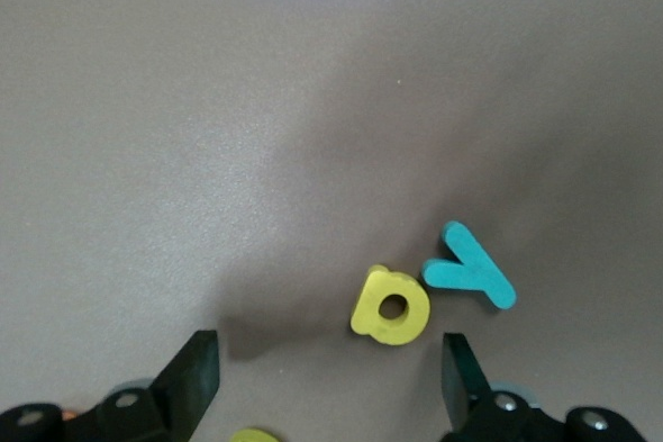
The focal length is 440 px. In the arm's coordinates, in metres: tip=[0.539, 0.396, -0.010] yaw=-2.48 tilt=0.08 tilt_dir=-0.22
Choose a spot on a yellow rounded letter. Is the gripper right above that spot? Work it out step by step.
Yellow rounded letter: at (390, 307)
Going straight down, the gripper lands at: (333, 346)
Gap right in the image ≈ 0.021 m
Gap up in the image ≈ 0.016 m
Image right, in the arm's axes = (cos(yaw), sin(yaw)) = (cos(-2.48), sin(-2.48)) = (-0.789, -0.614)
Image up, in the arm's axes = (-sin(yaw), cos(yaw)) = (0.614, -0.789)
Move = gap right × image right + gap up × image up = 0.021 × (-0.789, -0.614) + 0.016 × (0.614, -0.789) = (-0.007, -0.026) m
Target = tip + move = (0.539, 0.396) + (-0.007, -0.026) = (0.532, 0.370) m
Distance to move = √((-0.007)² + (-0.026)²) = 0.027 m
Lined up (within 0.02 m)? 0.027 ≥ 0.02, so no
